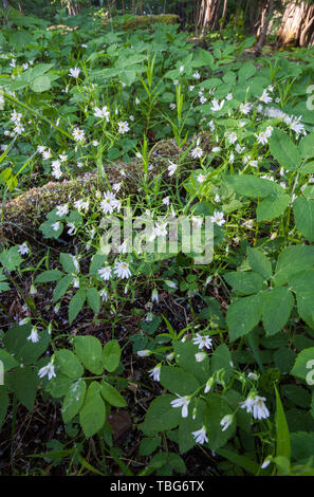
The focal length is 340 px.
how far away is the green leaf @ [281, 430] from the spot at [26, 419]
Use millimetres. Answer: about 480 millimeters
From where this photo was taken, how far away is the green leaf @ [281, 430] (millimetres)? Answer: about 473 millimeters
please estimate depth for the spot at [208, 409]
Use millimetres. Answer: about 561 millimeters
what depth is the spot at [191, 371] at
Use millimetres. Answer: about 598 millimeters
